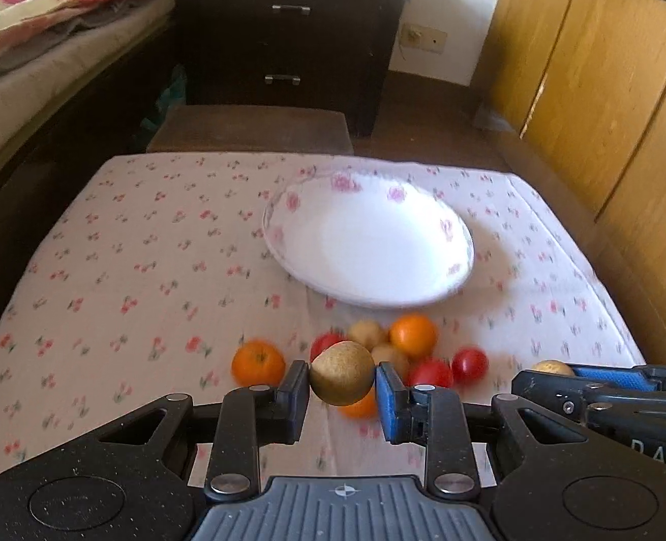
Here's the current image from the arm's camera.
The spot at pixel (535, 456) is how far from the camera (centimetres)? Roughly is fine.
The depth is 6 centimetres.

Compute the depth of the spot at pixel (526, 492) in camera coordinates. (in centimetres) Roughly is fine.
5 centimetres, roughly.

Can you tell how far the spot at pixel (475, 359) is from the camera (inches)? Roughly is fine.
Around 10 inches.

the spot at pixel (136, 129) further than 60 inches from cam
No

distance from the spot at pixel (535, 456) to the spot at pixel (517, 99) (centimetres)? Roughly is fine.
They're about 128 centimetres apart.

